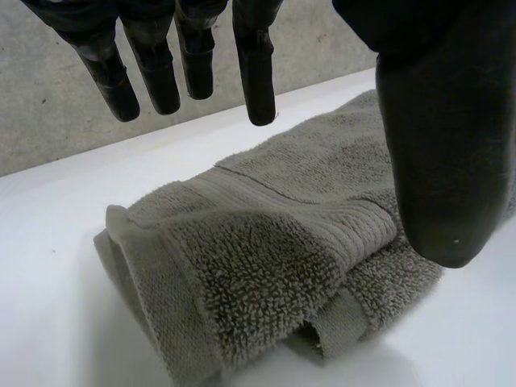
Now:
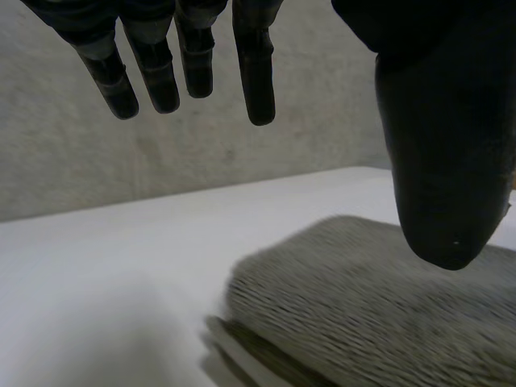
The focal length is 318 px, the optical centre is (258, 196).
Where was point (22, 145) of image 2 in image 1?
[88, 83]
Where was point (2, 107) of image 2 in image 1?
[67, 47]
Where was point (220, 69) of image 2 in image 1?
out of view
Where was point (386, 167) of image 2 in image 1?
hidden
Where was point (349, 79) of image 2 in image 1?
out of view
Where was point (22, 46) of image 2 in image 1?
out of view
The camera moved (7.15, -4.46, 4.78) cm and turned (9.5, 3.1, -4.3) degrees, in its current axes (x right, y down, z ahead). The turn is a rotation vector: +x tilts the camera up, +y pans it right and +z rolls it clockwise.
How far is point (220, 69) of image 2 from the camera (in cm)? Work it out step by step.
In image 1: out of view, so can't triangulate
Depth by eye ≈ 66.8 cm
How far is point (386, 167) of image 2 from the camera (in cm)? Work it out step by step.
In image 1: hidden, so can't triangulate
Depth by eye ≈ 105.3 cm
